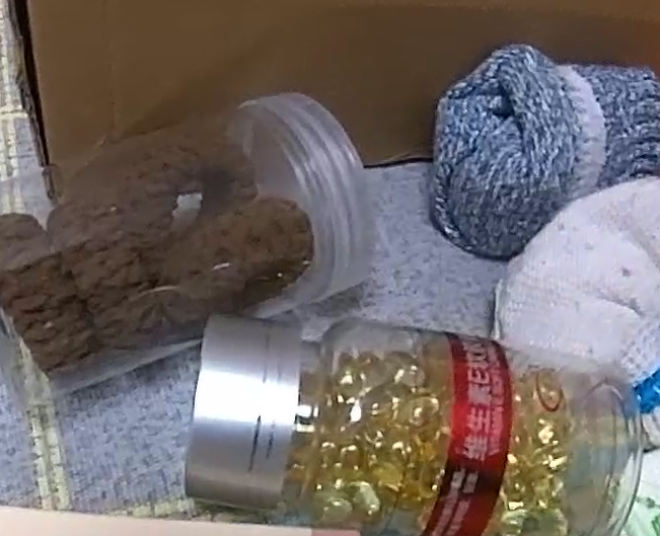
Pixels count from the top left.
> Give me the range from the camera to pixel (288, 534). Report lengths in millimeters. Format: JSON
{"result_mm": 129}
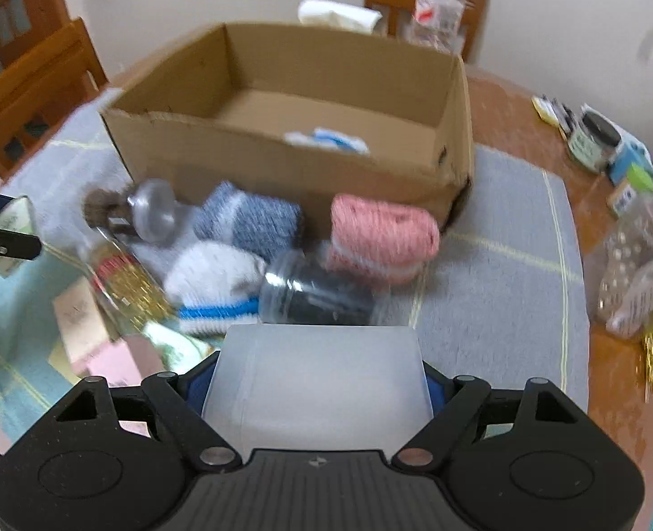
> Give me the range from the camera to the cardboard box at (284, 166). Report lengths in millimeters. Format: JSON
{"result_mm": 210}
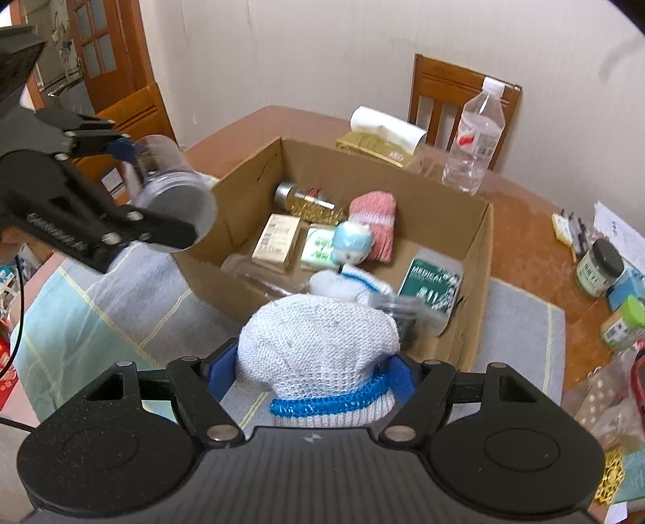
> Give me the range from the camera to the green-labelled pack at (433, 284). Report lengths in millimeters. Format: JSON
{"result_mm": 304}
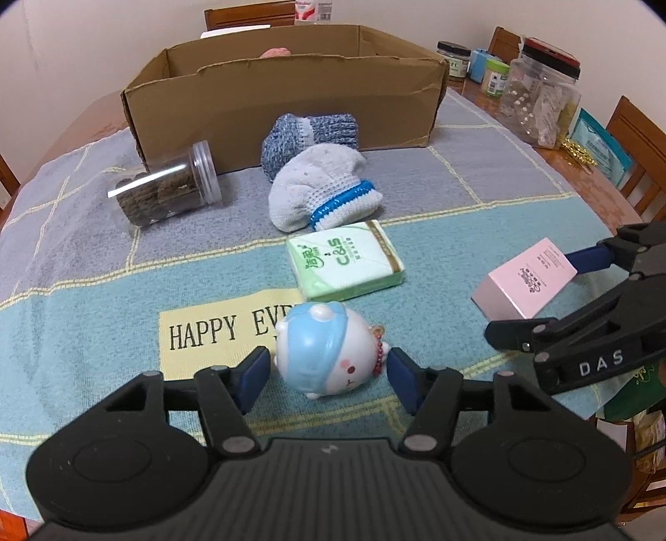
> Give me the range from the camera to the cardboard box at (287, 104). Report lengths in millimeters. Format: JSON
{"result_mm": 227}
